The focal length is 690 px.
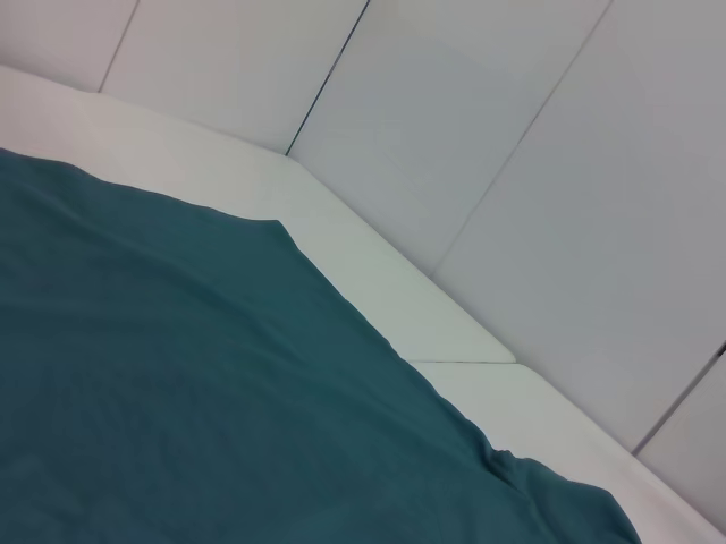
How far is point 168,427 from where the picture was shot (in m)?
0.425

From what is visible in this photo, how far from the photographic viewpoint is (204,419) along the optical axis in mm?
450

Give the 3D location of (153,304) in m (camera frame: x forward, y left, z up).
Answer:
(0.544, 0.158, -0.022)

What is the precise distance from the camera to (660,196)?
0.860 metres

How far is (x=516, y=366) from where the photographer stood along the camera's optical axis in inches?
36.04

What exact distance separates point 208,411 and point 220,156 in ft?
2.056

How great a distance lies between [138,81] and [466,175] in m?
0.491

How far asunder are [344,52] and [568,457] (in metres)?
0.770

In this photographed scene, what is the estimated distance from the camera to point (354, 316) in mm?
744

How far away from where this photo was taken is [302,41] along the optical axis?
1.122m

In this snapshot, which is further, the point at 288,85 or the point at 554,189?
the point at 288,85

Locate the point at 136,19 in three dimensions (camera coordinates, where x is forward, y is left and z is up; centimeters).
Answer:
(92.5, 29.0, 34.1)

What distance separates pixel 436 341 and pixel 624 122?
0.375 meters

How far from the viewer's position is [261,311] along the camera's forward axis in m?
0.636

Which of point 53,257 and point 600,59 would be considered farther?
point 600,59

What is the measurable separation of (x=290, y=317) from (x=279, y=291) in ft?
0.158

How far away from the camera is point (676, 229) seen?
846 mm

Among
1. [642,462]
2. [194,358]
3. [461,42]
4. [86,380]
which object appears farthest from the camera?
[461,42]

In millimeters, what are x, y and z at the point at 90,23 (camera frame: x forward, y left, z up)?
(886, 337, 322)

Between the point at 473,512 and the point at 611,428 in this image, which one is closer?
the point at 473,512

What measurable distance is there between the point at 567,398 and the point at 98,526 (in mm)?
706

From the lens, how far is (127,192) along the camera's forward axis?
0.711m

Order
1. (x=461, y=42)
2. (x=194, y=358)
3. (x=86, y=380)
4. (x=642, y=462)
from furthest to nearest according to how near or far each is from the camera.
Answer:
(x=461, y=42)
(x=642, y=462)
(x=194, y=358)
(x=86, y=380)
